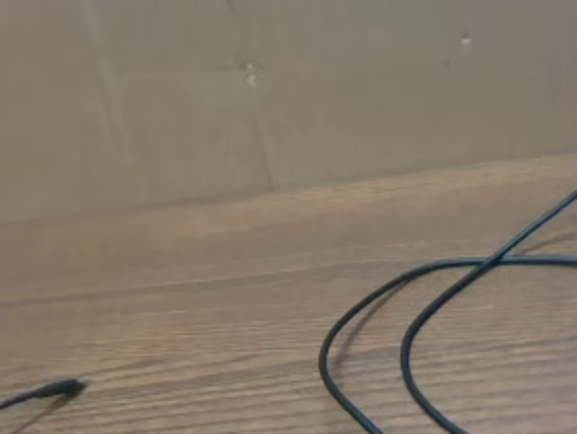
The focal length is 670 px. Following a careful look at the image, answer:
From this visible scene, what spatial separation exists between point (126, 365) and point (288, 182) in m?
0.272

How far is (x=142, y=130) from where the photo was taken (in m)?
0.659

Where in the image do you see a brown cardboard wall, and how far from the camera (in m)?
[220, 13], 0.596 m

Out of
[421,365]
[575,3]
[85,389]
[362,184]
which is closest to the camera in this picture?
[421,365]

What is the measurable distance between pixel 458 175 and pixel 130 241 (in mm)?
307

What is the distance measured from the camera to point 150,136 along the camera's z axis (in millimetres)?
661

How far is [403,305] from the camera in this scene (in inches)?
17.36

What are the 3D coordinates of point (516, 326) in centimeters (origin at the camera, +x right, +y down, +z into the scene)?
(13.3, 6.4, 39.8)

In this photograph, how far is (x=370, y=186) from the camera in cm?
61.9

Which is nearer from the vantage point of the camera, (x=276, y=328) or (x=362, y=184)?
(x=276, y=328)

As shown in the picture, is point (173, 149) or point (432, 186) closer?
point (432, 186)

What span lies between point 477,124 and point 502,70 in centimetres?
5.0

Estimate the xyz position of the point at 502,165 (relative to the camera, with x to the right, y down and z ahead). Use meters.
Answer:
(0.187, -0.045, 0.595)

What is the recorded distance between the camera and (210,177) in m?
0.669

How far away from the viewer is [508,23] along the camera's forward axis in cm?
55.9

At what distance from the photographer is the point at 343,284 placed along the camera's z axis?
0.480 metres

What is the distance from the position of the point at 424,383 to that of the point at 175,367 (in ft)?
0.528

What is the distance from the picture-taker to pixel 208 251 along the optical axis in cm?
57.0
